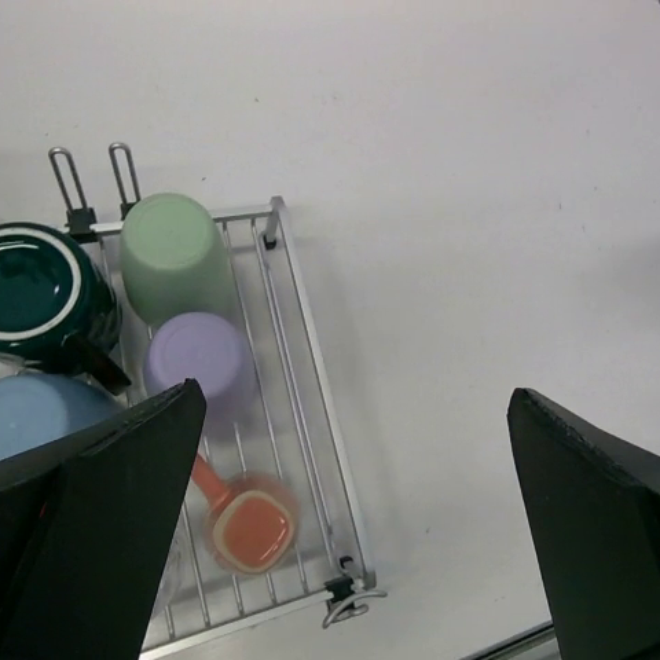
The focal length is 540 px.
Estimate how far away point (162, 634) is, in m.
0.402
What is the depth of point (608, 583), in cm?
8.8
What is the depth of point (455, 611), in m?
0.470
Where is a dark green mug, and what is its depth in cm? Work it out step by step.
Position in the image: (21, 282)
Endpoints: (12, 359), (53, 227)
Apparent size = √((53 − 12)² + (359 − 227)²) = 138 px
Real size ≈ 8.2 cm
Distance = focal length × real size ÷ apparent size = 540 × 8.2 ÷ 138 = 32.1 cm
